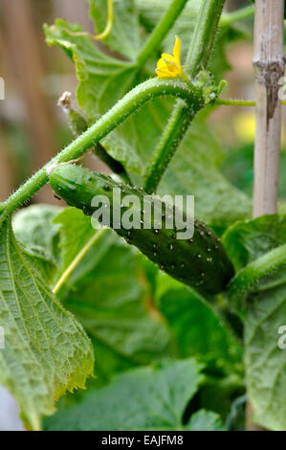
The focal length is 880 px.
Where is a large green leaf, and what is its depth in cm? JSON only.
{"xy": [140, 401], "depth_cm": 52.0}
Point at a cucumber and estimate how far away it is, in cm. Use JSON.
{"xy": [153, 241], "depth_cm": 41.3}
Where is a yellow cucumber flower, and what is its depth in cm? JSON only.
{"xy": [170, 62], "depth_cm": 40.0}
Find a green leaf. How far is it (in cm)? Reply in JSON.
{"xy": [149, 129], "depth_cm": 52.3}
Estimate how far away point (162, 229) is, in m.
0.414
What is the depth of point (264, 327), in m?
0.463
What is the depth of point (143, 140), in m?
0.515
